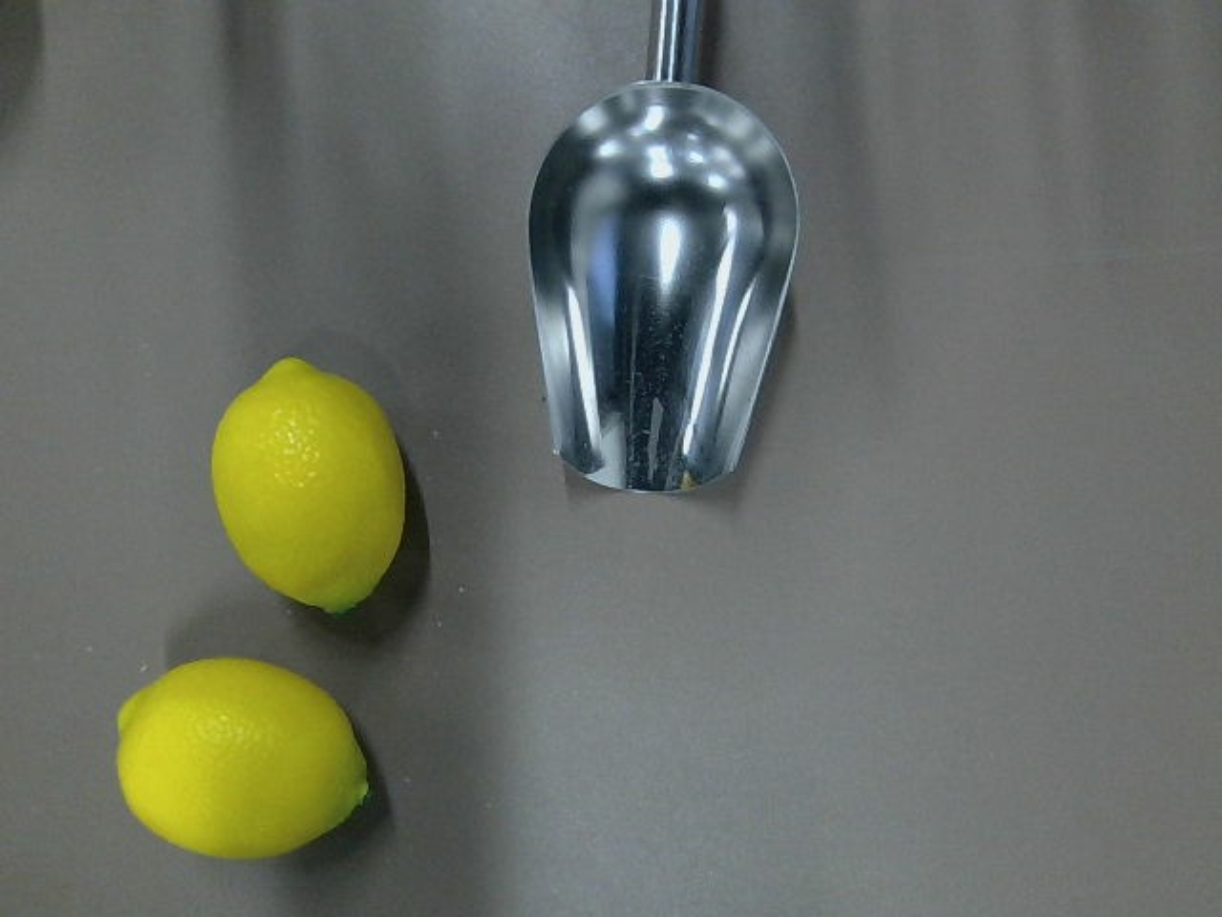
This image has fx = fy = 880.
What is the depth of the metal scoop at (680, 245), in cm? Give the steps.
Physical size ≈ 9.7 cm
Edges: (531, 245), (795, 245)
Apparent size = 795 - 531 = 264 px
Distance = focal length · physical size / apparent size = 880 · 9.7 / 264 = 32.3 cm
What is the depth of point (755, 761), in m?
0.36
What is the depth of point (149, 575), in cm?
36.6
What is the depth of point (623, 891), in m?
0.36
